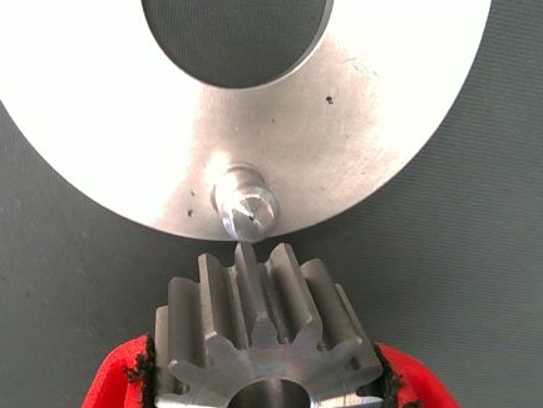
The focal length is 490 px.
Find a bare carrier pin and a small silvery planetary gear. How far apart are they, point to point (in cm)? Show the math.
Bare carrier pin: pixel (245, 200), depth ≈ 12.0 cm
Small silvery planetary gear: pixel (265, 402), depth ≈ 9.1 cm
Difference across the image ≈ 4.0 cm
Depth difference = 12.0 - 9.1 = 2.9 cm
Distance = sqrt(difference across the image^2 + depth difference^2) = sqrt(4.0^2 + 2.9^2) = 4.9 cm
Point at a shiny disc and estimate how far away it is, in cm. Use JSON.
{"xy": [82, 98], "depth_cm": 12.8}
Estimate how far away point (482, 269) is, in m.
0.165
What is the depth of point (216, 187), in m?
0.137
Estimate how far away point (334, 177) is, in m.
0.142
